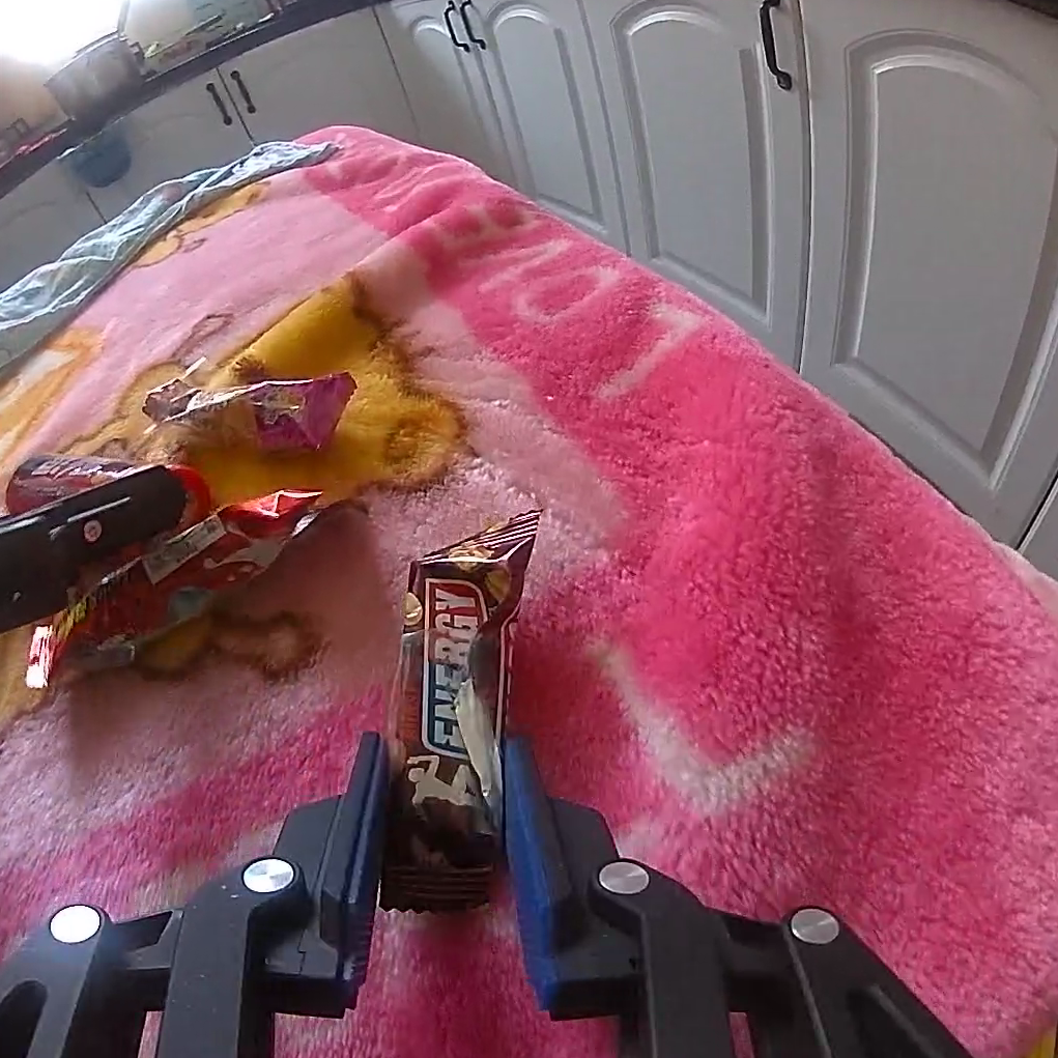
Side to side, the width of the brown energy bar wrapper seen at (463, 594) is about 0.8 inches.
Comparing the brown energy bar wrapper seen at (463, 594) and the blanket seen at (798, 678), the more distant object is the brown energy bar wrapper.
